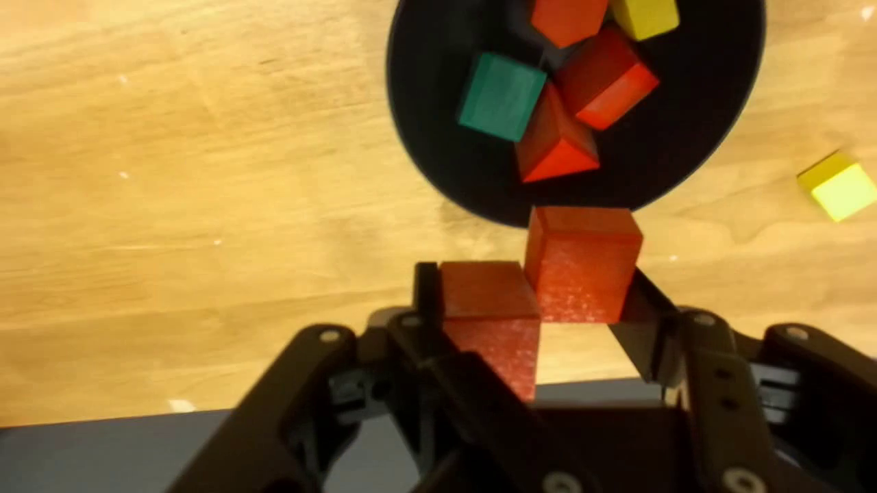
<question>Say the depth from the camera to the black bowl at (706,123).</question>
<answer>about 258mm</answer>
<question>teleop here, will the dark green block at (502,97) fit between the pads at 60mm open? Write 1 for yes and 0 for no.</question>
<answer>1</answer>
